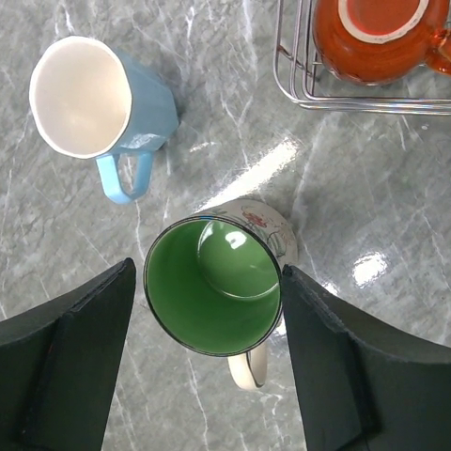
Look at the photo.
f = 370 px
### What's the light blue mug's width, in cm? Return JSON.
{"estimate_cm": 11.0}

